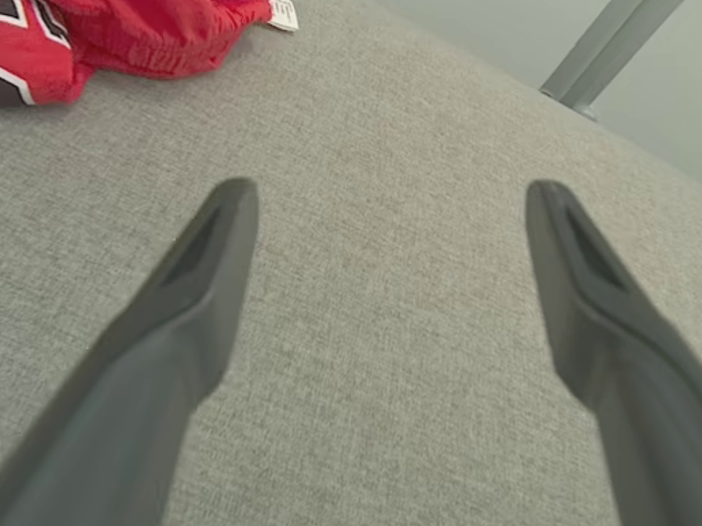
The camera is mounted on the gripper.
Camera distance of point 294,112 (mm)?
About 282 mm
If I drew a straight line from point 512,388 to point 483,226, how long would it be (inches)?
About 3.0 in
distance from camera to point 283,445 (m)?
About 0.196 m
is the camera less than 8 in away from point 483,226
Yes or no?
No
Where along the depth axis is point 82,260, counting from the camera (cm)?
About 19.9 cm
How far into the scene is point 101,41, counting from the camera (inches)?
About 9.0 in
